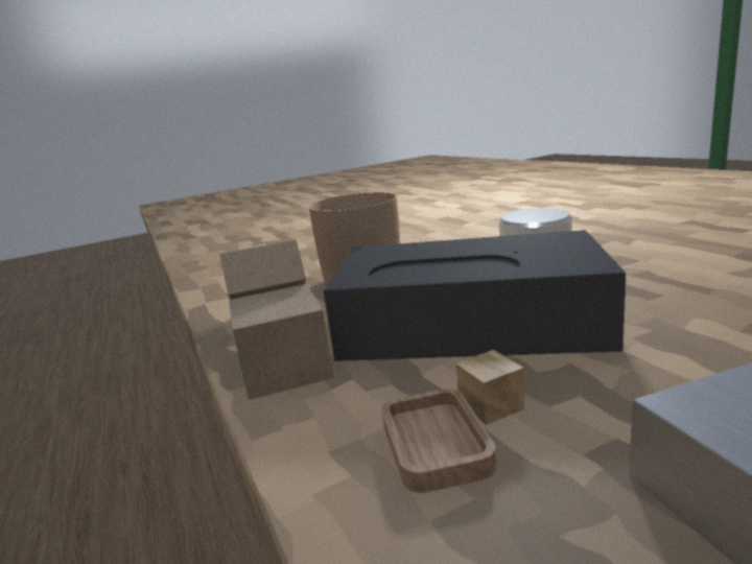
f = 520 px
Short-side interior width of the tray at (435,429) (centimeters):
4.1
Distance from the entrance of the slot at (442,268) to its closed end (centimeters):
0.4
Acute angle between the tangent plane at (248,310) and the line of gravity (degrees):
90
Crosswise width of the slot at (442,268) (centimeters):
5.4
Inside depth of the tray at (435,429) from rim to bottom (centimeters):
0.8
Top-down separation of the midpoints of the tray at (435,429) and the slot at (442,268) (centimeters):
13.7
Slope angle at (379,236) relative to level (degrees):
88
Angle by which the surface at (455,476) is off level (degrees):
90
